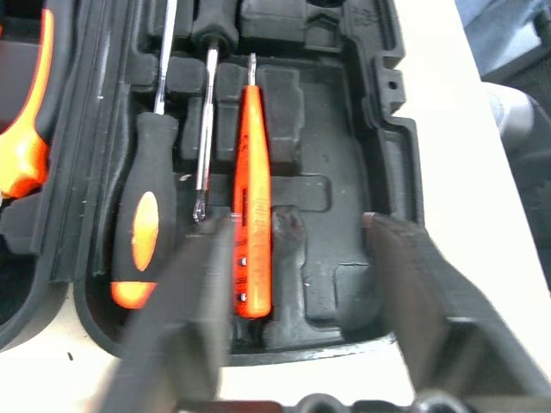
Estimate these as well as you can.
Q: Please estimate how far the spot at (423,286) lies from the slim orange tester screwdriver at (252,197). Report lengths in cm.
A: 8 cm
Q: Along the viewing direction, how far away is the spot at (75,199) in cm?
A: 13 cm
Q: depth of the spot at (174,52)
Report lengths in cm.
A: 18 cm
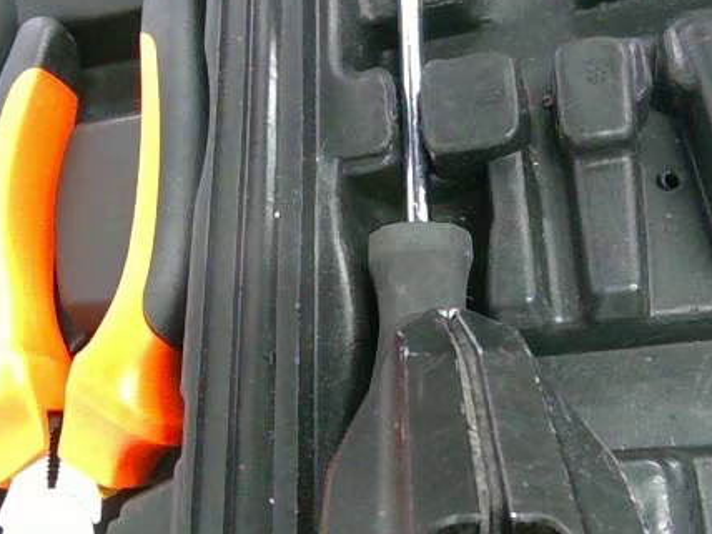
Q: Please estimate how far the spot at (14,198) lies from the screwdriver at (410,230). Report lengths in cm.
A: 8 cm
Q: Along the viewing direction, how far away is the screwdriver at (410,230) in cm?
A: 11 cm
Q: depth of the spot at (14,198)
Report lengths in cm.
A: 14 cm
